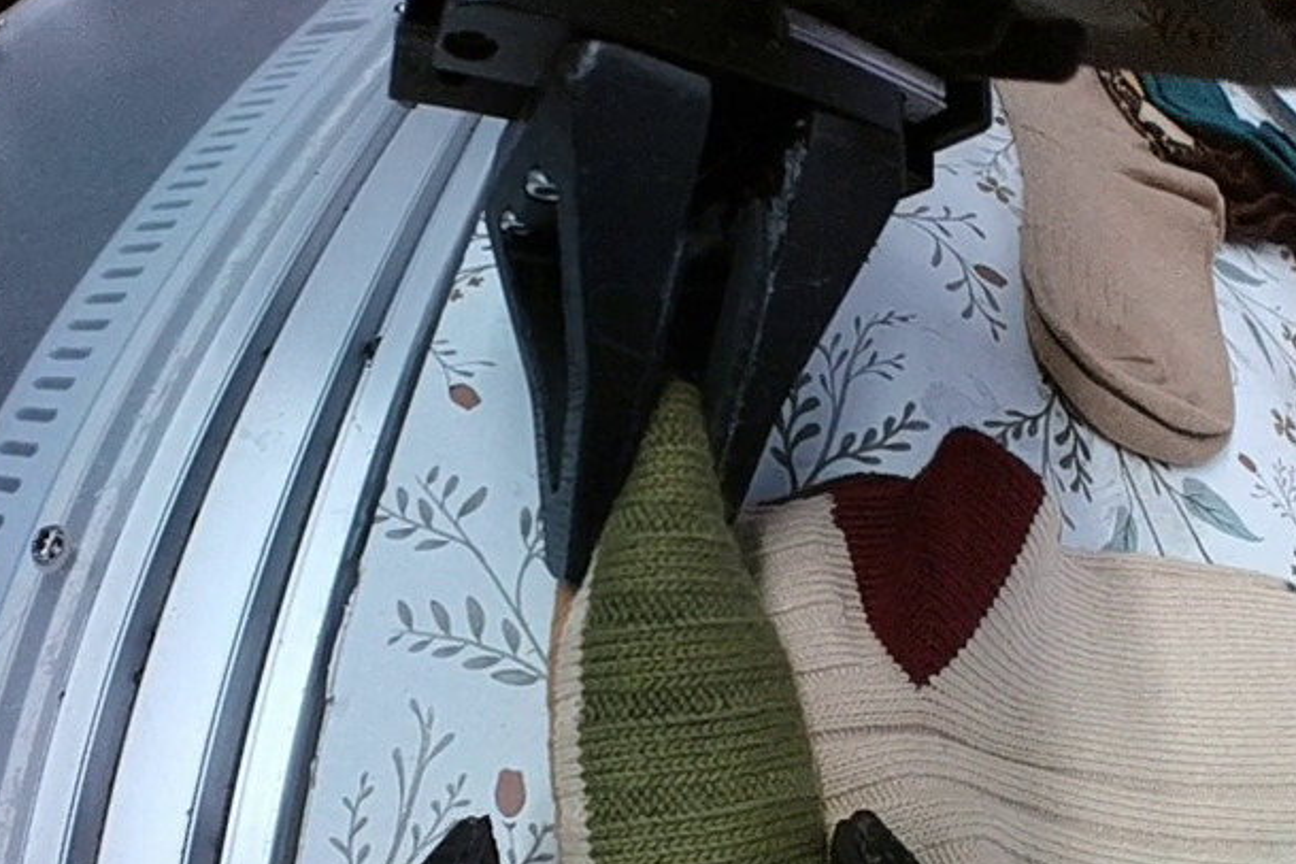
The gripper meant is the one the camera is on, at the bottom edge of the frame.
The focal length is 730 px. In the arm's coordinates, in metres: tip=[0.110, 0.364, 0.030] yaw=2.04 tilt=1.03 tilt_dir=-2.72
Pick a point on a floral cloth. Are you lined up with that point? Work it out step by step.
Floral cloth: pixel (433, 728)
Where the gripper would land if lowered straight down: (666, 848)
Error right in the image ≈ -0.039 m
Error up in the image ≈ 0.022 m
Image right, in the arm's axes = (cos(yaw), sin(yaw)) = (cos(2.04), sin(2.04)) = (-0.452, 0.892)
Image up, in the arm's axes = (-sin(yaw), cos(yaw)) = (-0.892, -0.452)
Move = error right × image right + error up × image up = -0.039 × (-0.452, 0.892) + 0.022 × (-0.892, -0.452) = (-0.002, -0.045) m
Target = tip + move = (0.110, 0.364) + (-0.002, -0.045) = (0.108, 0.319) m
Distance to move = √((-0.002)² + (-0.045)²) = 0.045 m
Lined up (within 0.02 m)? 0.045 ≥ 0.02, so no
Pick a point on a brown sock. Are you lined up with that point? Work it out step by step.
Brown sock: pixel (1118, 222)
Where the gripper would land if lowered straight down: (666, 848)
Error right in the image ≈ 0.169 m
Error up in the image ≈ 0.186 m
Image right, in the arm's axes = (cos(yaw), sin(yaw)) = (cos(2.04), sin(2.04)) = (-0.452, 0.892)
Image up, in the arm's axes = (-sin(yaw), cos(yaw)) = (-0.892, -0.452)
Move = error right × image right + error up × image up = 0.169 × (-0.452, 0.892) + 0.186 × (-0.892, -0.452) = (-0.242, 0.067) m
Target = tip + move = (0.110, 0.364) + (-0.242, 0.067) = (-0.132, 0.431) m
Distance to move = √((-0.242)² + 0.067²) = 0.251 m
Lined up (within 0.02 m)? 0.251 ≥ 0.02, so no
